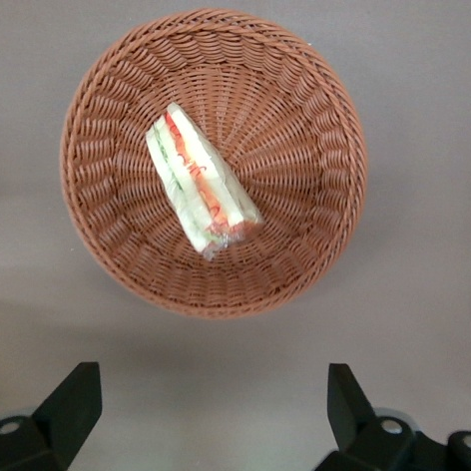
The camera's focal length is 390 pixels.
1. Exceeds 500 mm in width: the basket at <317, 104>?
no
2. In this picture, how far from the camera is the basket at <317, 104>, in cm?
36.3 cm
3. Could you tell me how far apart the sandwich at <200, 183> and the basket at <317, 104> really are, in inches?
5.5 in
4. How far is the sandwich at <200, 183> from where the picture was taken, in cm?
32.5 cm
